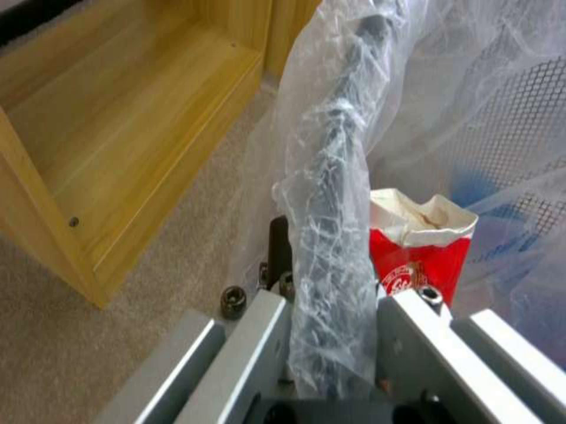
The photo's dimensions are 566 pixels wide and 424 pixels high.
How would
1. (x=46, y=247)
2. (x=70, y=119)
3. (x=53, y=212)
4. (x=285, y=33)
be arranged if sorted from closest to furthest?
(x=53, y=212)
(x=46, y=247)
(x=70, y=119)
(x=285, y=33)

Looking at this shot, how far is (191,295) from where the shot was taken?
53.6 cm

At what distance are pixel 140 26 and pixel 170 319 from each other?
541 mm

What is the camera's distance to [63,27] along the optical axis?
64.1 centimetres

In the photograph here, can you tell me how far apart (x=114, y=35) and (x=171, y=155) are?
0.310m

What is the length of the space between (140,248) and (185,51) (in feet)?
1.237

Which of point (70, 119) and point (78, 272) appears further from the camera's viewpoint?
point (70, 119)

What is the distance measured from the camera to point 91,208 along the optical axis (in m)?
0.468

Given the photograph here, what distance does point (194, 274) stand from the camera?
55.5cm

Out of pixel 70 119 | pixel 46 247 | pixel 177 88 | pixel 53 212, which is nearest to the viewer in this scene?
pixel 53 212

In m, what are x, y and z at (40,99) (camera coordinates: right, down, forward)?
(-0.455, -0.162, 0.541)

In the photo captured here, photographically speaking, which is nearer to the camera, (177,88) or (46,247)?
(46,247)

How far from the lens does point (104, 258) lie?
445mm

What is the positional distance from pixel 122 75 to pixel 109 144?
0.154 m

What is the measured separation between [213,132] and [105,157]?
223 millimetres

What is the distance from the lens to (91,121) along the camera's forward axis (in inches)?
21.39

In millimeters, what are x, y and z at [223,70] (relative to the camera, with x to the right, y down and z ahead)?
(-139, -257, 692)

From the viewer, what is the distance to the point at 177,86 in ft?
2.077

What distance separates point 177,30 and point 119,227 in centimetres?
44.1

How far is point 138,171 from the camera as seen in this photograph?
51.8cm

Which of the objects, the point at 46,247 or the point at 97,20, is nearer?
the point at 46,247

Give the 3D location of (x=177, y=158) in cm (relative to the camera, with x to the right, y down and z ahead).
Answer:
(-19.8, -7.9, 55.0)

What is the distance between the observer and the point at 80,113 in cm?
54.5
